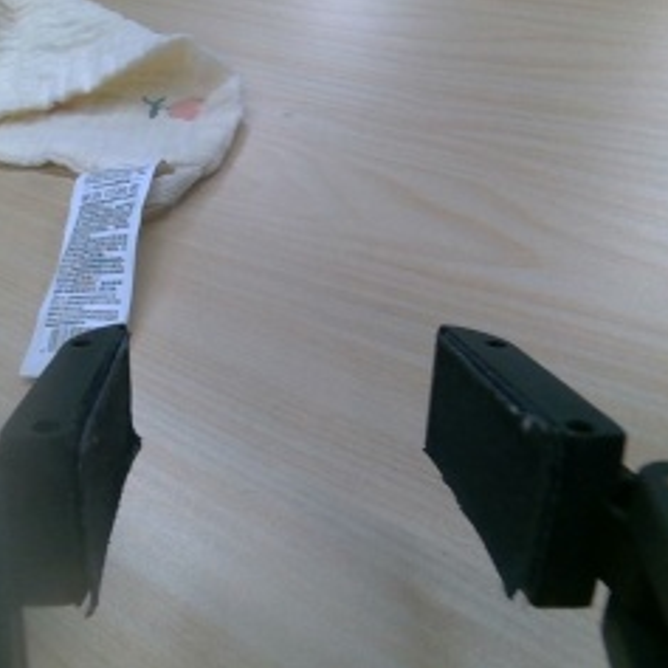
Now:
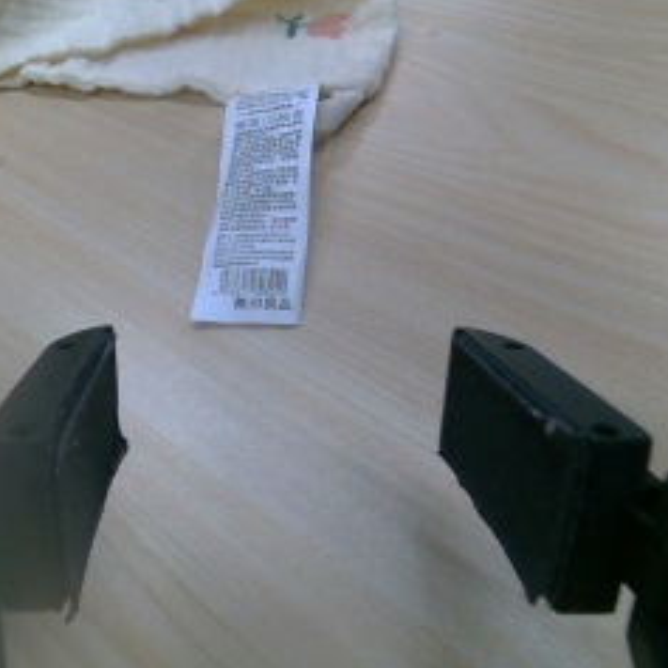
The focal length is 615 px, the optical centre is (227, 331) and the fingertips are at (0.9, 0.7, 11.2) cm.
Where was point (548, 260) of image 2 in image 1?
[378, 312]
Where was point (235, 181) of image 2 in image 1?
[74, 248]
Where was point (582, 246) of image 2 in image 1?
[408, 298]
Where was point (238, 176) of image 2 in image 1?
[77, 243]
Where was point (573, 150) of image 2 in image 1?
[399, 215]
